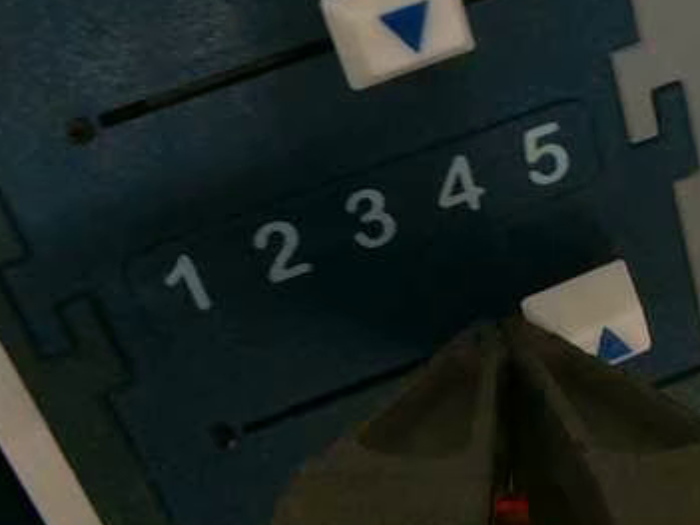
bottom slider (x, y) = (589, 314)
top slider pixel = (397, 22)
